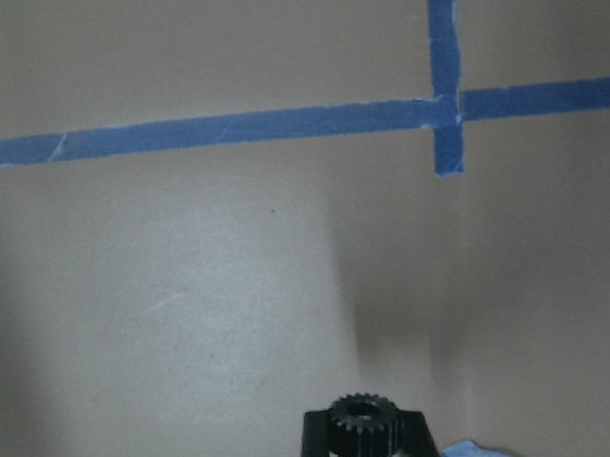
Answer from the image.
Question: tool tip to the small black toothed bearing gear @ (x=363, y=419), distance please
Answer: 1.6 centimetres

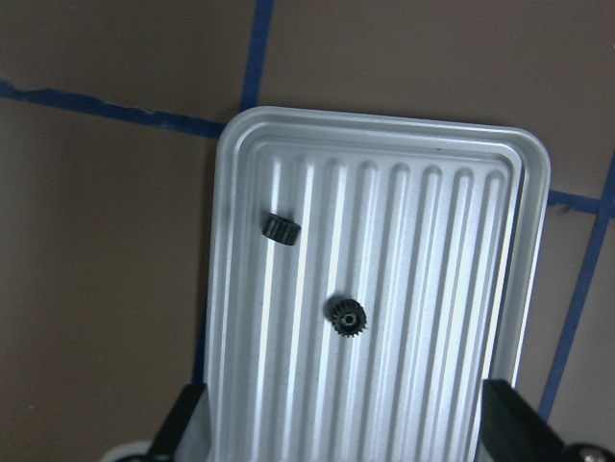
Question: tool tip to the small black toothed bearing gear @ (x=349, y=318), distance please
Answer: 11.1 centimetres

